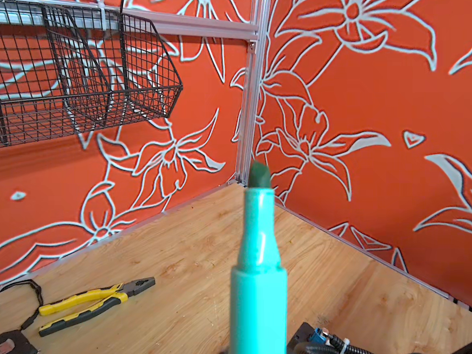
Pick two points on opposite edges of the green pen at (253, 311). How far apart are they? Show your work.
Physical span ≈ 1.4 cm
Edge pixels: (230, 311), (286, 312)
Apparent span = √((286 − 230)² + (312 − 311)²) = 56 px
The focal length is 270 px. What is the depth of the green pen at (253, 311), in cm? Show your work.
Depth = focal length × physical span / apparent span = 270 × 1.4 / 56 = 6.8 cm
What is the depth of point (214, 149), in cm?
79.0
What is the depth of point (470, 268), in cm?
60.7
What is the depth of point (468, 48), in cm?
48.8
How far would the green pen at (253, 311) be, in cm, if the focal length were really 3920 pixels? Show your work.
Depth = focal length × physical span / apparent span = 3920 × 1.4 / 56 = 98.0 cm
